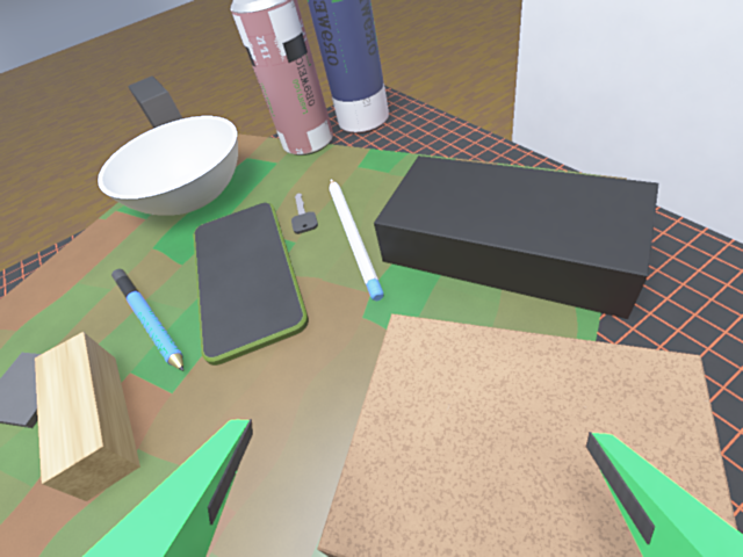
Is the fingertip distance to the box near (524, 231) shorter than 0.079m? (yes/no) no
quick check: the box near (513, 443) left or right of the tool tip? right
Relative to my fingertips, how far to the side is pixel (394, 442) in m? left: 0.005m
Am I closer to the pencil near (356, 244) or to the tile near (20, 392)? the pencil
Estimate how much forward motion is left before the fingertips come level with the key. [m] 0.251m
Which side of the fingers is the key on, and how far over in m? left: 0.078m
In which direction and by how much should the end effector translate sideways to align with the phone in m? left: 0.109m
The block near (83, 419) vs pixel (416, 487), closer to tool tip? pixel (416, 487)
